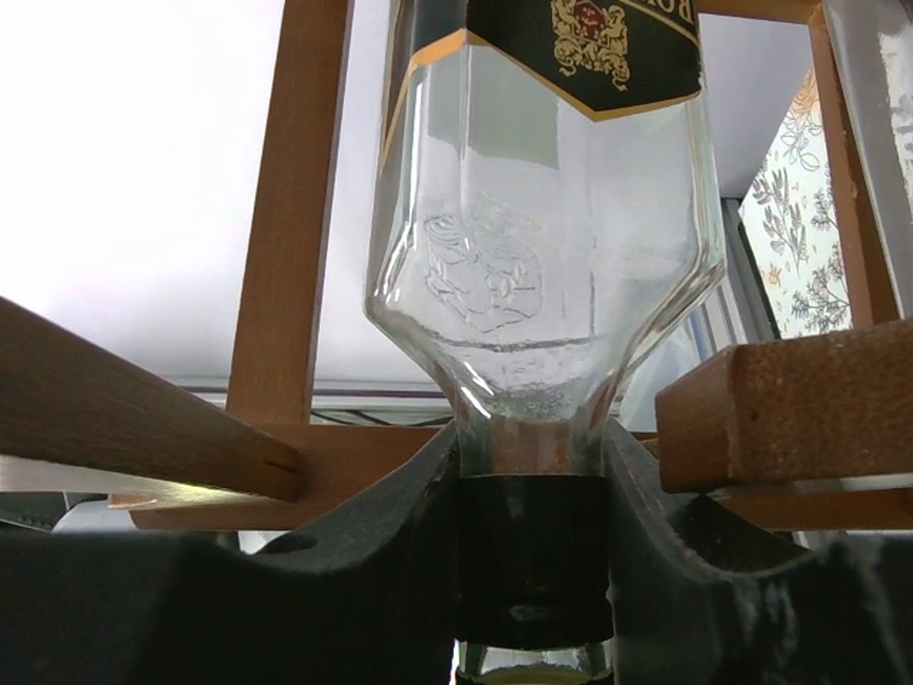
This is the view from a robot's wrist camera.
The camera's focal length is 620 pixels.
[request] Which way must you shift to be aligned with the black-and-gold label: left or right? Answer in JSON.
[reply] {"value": "right"}
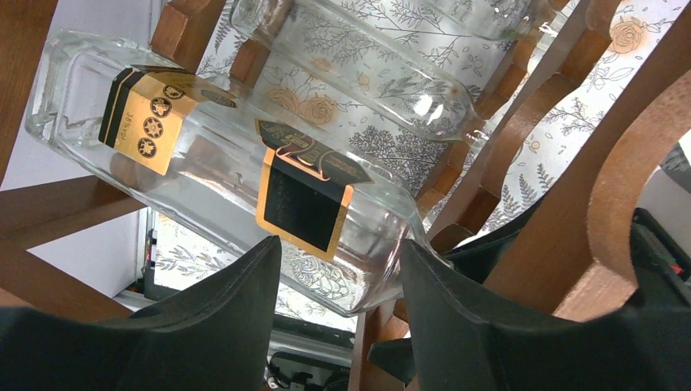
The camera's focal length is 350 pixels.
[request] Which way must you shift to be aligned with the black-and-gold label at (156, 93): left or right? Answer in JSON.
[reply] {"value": "left"}
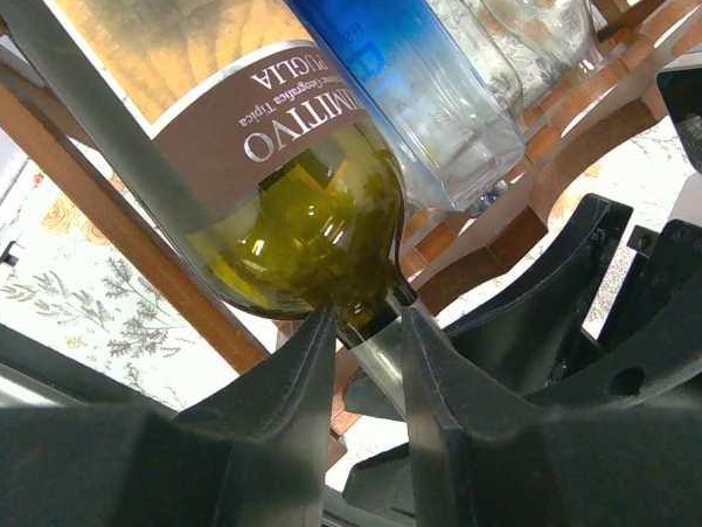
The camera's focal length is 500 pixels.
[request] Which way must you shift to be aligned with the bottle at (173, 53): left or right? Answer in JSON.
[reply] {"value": "left"}
